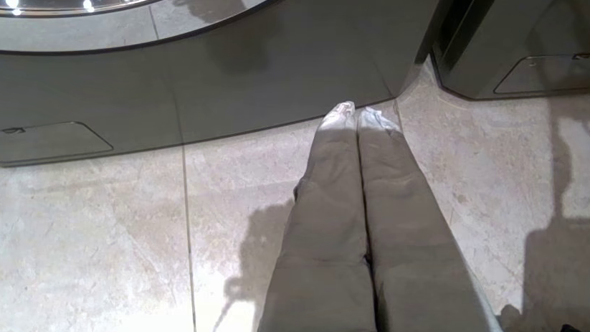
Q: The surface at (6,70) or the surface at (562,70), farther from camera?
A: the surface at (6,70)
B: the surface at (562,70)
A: B
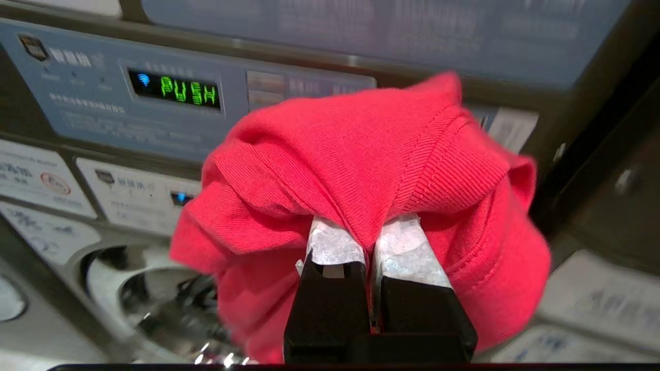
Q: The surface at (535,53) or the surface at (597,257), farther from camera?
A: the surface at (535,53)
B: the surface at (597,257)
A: B
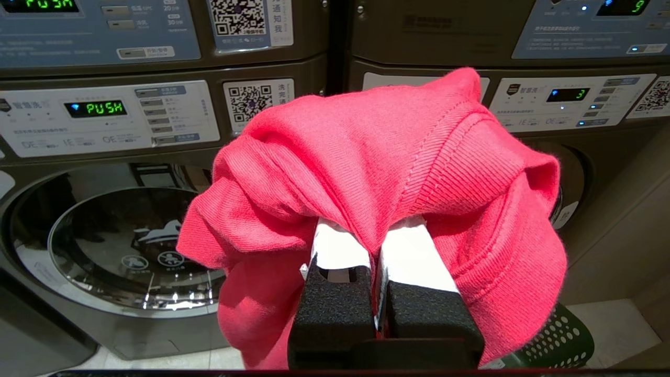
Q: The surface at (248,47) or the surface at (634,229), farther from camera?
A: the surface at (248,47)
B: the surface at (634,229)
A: B
